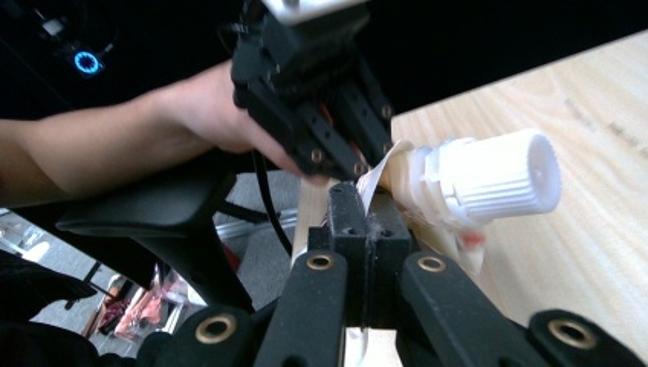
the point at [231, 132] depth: 23.2 centimetres
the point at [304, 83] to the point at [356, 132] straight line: 3.9 centimetres
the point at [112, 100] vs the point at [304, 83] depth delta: 90.0 centimetres
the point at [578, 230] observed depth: 20.2 centimetres
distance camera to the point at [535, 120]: 28.2 centimetres
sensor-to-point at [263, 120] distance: 17.7 centimetres
